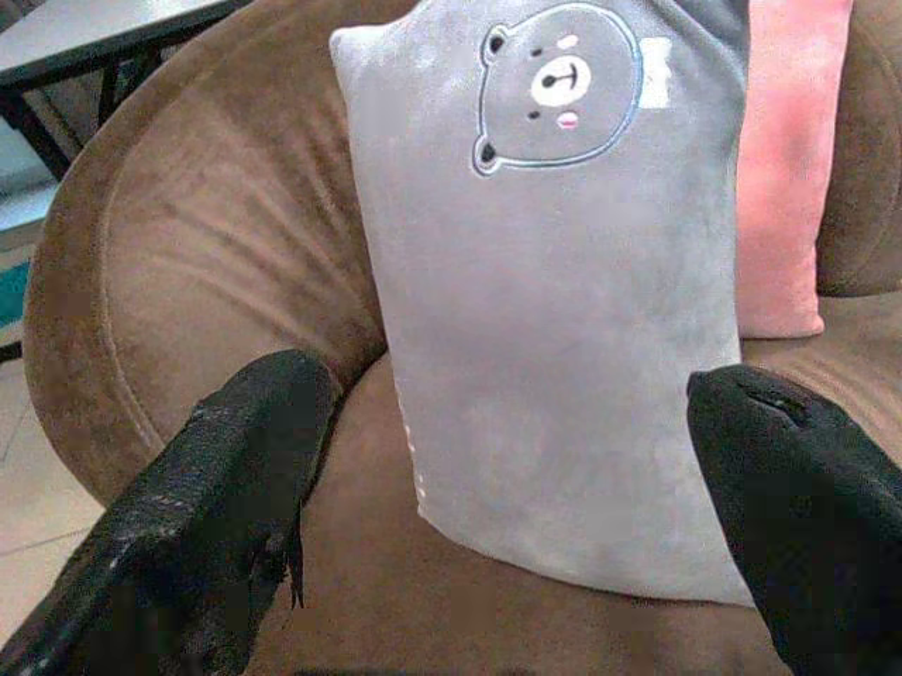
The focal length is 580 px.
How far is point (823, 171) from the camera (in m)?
0.498
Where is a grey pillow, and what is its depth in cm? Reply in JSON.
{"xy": [564, 282], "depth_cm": 30.4}
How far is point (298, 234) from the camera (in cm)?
60.8
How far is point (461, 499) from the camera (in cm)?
42.4
